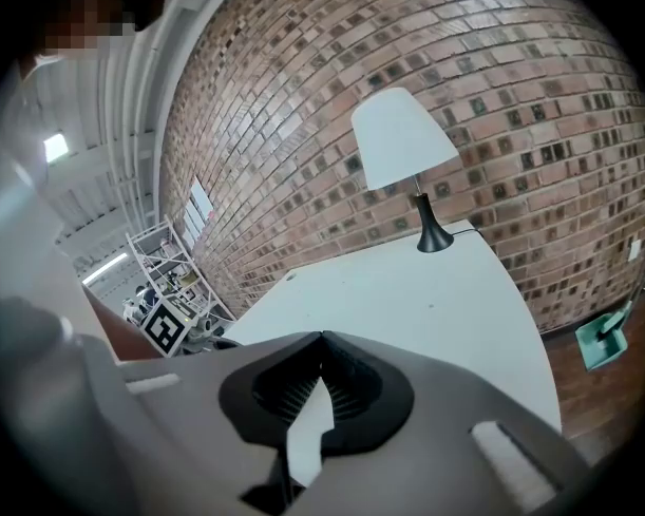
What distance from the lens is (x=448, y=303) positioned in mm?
211

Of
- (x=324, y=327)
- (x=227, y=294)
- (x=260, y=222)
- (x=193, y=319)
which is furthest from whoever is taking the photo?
(x=227, y=294)

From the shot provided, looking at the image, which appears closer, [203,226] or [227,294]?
[203,226]

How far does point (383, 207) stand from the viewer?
0.488 m

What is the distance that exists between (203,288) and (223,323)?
67.4 cm

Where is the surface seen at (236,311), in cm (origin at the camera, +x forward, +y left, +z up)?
(197.5, 116.9, -74.2)

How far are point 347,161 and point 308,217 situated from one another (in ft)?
0.894

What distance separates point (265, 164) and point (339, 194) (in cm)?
36.3

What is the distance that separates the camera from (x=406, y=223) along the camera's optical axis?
18.78 inches

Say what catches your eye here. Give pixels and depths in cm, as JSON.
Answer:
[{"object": "table", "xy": [427, 293], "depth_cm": 25.5}, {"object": "lamp", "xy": [409, 145], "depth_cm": 22.4}]

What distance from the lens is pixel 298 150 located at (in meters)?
0.514

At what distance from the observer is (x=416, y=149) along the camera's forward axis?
220mm

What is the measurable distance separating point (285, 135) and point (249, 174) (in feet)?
0.921

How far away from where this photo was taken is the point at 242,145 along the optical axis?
1.975 feet

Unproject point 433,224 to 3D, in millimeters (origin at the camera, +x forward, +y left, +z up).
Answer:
(341, -273, 82)

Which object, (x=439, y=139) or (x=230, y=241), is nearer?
(x=439, y=139)

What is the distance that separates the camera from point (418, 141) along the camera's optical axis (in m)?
0.214

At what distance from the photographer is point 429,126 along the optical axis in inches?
7.95
